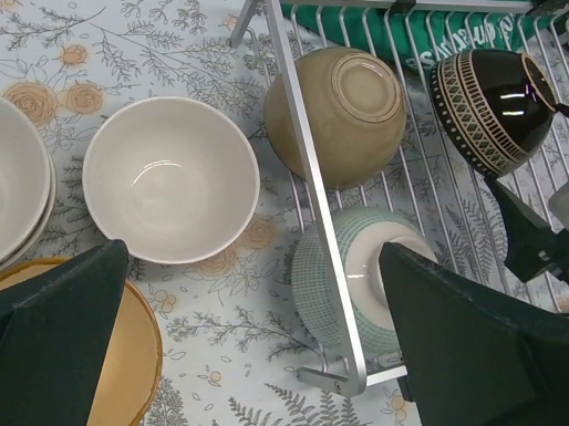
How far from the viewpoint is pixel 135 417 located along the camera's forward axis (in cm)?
24.1

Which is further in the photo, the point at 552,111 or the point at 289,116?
the point at 552,111

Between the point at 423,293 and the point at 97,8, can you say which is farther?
the point at 97,8

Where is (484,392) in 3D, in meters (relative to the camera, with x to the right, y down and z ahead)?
(0.038, 0.034, 0.086)

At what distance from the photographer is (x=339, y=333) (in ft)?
0.954

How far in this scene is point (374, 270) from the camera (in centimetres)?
27.3

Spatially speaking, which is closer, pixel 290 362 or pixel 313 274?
pixel 313 274

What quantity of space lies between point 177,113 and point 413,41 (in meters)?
0.240

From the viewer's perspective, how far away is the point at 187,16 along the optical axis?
1.251 feet

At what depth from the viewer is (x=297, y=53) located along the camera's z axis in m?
0.412

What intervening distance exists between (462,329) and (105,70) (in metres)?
0.342

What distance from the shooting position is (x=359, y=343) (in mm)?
262

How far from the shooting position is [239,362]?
33.0 cm

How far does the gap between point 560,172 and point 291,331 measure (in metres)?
0.362

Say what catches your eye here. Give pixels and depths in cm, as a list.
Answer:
- tan bowl (350, 115): 29.1 cm
- green-checked bowl (354, 279): 27.4 cm

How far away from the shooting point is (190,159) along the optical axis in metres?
0.330

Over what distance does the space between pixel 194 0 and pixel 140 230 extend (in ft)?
0.727

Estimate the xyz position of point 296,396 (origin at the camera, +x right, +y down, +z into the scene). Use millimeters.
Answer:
(9, 141, 339)
